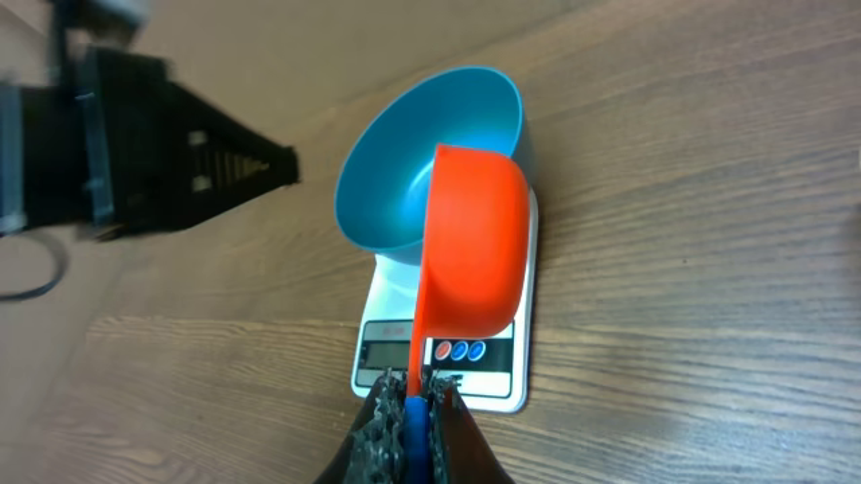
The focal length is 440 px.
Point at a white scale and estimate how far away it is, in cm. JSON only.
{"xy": [489, 362], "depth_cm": 30.4}
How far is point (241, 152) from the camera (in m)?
0.214
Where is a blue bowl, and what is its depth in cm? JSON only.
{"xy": [459, 109], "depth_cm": 35.6}
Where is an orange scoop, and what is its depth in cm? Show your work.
Pixel: (476, 219)
Edge pixels: (422, 270), (522, 282)
Size in the image = √((522 − 422)² + (282 − 270)²) = 101 px
Physical size ≈ 2.8 cm
Distance = focal length × physical size / size in the image = 440 × 2.8 / 101 = 12.2 cm
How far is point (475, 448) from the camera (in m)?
0.063
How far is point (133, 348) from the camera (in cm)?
66.0
